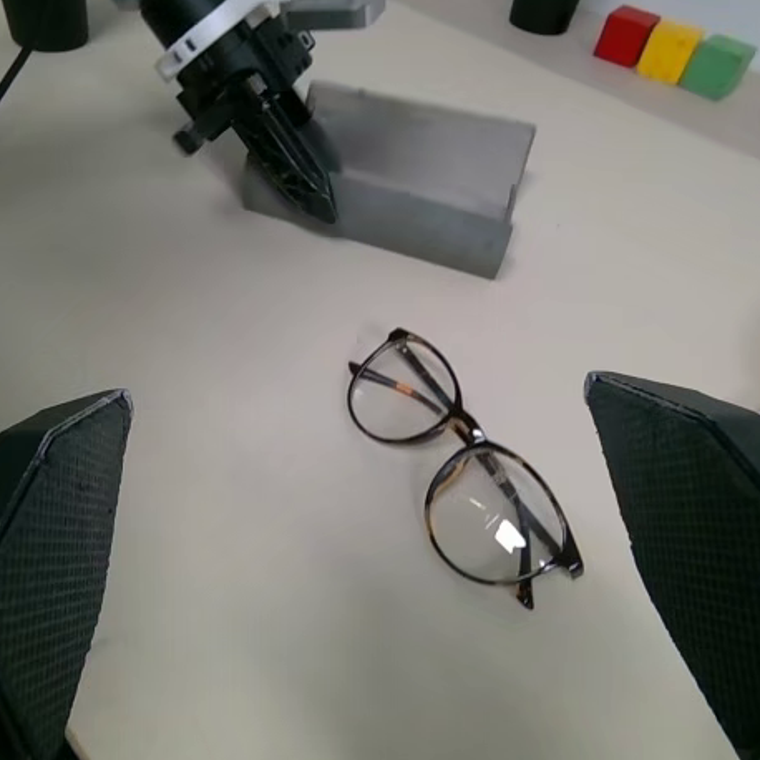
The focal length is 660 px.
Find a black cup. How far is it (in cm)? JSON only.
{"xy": [541, 9], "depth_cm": 63.5}
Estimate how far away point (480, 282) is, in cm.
36.0
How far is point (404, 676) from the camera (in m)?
0.22
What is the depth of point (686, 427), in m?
0.08
